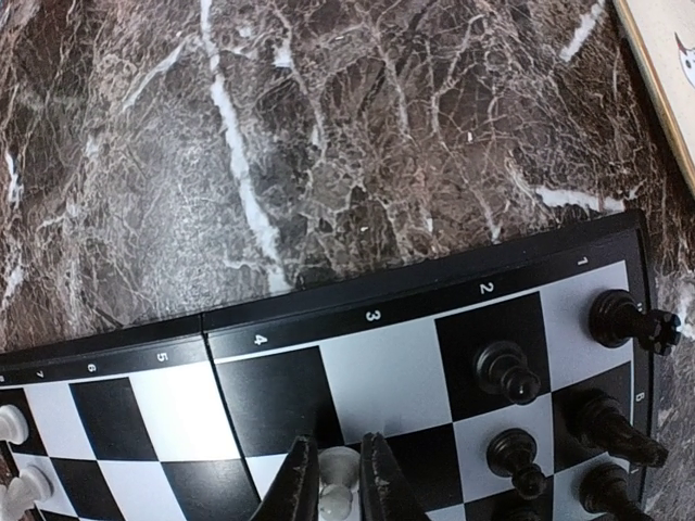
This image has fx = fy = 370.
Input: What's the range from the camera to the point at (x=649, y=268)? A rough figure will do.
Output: 0.09 m
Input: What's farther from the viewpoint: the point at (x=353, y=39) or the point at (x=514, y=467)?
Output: the point at (x=353, y=39)
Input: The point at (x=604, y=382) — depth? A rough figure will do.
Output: 0.09 m
